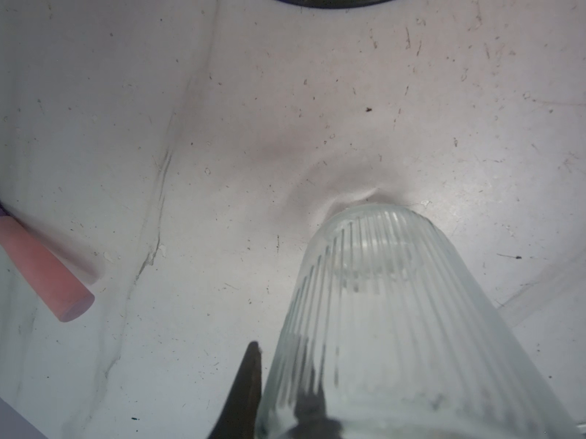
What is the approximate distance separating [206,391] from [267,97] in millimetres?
268

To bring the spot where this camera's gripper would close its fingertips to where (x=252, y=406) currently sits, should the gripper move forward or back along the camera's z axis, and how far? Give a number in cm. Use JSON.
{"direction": "back", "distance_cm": 2.8}

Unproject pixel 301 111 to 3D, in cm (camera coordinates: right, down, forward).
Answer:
(0.4, -5.8, 14.2)

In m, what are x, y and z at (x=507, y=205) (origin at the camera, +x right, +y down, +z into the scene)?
(0.122, -0.007, 0.148)

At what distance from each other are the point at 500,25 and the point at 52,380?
507 mm

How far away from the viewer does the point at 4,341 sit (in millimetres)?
275

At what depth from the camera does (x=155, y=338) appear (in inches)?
9.16

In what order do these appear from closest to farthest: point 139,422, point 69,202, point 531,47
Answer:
point 531,47 → point 69,202 → point 139,422

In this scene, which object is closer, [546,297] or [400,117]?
[400,117]

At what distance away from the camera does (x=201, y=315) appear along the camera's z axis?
213mm

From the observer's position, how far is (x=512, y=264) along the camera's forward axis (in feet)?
0.526

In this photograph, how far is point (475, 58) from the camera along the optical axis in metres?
0.124

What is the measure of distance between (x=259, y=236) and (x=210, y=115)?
3.18 inches

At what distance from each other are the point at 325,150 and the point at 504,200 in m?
0.105

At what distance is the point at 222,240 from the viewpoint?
7.14 inches

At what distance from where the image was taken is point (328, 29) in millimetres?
126

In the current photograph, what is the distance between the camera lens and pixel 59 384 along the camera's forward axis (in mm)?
291

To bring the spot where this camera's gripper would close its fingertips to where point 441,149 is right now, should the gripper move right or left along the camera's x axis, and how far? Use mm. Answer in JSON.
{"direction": "right", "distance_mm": 87}

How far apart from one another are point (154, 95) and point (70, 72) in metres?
0.058

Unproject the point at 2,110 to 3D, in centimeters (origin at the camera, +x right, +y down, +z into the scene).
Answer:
(-20.9, -7.3, 16.5)

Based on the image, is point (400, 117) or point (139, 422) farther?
point (139, 422)

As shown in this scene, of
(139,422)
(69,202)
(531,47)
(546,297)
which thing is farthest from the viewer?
(139,422)

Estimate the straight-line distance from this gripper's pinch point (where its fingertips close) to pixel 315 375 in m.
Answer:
0.070

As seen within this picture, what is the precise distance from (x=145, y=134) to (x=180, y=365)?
0.684 feet

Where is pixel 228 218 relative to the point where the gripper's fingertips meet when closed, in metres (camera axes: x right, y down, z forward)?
(-0.042, -0.050, 0.078)

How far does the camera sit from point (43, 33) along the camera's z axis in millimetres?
143
